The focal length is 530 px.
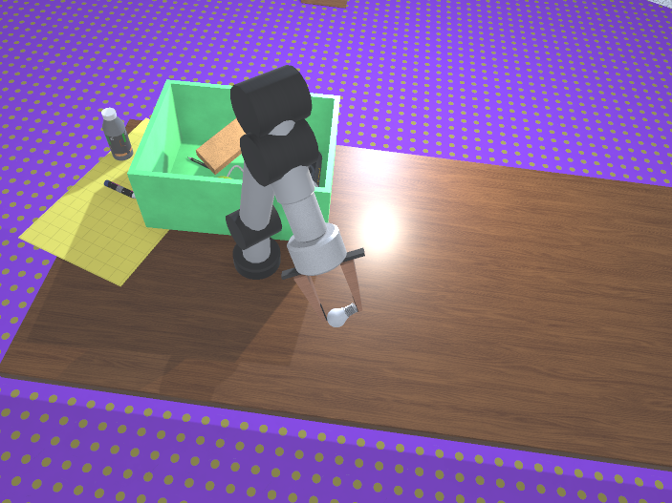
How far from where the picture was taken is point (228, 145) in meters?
1.132

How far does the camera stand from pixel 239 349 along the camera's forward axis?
1017 millimetres

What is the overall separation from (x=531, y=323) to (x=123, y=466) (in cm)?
113.2

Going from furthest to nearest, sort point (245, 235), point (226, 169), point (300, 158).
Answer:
point (226, 169) > point (245, 235) > point (300, 158)

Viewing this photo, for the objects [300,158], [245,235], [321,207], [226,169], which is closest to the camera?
[300,158]

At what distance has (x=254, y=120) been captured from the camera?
680 mm

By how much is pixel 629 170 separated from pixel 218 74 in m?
1.874

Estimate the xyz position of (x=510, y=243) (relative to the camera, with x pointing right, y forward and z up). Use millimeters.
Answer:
(398, 1211, 17)

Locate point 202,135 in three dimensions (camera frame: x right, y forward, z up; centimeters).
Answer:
(-33.6, 132.2, 29.2)

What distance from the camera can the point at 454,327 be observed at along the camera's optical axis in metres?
1.075

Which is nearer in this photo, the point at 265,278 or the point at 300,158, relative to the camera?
the point at 300,158

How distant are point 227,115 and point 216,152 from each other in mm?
182

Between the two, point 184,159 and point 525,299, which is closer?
point 525,299

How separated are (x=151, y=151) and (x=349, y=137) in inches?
49.89

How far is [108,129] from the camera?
120.4cm

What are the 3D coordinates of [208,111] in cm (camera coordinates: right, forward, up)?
(-30.4, 125.8, 33.6)

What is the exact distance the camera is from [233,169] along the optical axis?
1.284 meters

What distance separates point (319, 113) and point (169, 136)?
0.355 meters

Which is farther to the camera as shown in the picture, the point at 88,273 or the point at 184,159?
the point at 184,159

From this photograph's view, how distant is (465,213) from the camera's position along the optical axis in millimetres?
1255

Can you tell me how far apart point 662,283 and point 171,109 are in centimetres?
117.2

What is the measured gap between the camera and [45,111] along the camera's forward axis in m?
2.250

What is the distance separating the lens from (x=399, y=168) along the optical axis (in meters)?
1.328
